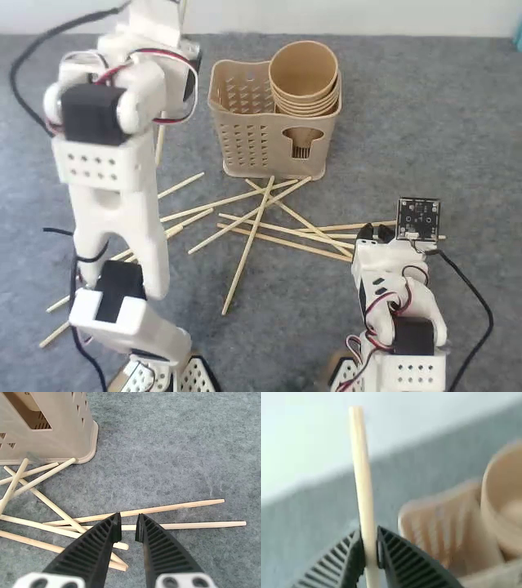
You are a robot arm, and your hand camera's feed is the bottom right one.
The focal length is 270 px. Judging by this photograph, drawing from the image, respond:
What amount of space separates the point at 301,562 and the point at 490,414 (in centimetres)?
40.6

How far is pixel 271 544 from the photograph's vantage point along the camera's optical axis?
45.0 cm

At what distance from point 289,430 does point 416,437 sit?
21.3 centimetres

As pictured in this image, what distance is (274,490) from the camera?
491 millimetres

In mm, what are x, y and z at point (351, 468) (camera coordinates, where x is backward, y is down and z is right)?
(-497, -40, -73)

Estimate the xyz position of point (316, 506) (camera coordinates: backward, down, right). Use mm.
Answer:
(-471, 29, -131)

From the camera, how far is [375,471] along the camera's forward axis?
1.559 feet

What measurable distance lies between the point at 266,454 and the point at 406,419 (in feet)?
0.747

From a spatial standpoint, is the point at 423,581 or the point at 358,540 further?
the point at 358,540

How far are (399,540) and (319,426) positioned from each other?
1.092 feet

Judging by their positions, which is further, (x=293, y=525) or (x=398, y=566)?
(x=293, y=525)

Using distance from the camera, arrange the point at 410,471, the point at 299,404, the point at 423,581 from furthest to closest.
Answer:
the point at 410,471 → the point at 299,404 → the point at 423,581

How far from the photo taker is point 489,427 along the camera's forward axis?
47.4 centimetres

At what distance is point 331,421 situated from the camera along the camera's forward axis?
0.406 m

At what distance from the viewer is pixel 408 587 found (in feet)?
0.292

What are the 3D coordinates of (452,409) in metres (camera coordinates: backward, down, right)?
(-0.456, -0.134, 0.102)

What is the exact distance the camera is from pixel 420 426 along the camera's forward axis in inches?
18.46

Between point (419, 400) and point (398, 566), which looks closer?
point (398, 566)

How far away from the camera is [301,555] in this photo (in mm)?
426

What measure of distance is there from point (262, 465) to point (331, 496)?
122 mm

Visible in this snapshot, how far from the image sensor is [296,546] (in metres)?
0.438

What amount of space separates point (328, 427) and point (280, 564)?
225mm

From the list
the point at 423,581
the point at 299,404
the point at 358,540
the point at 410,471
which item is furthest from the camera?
the point at 410,471
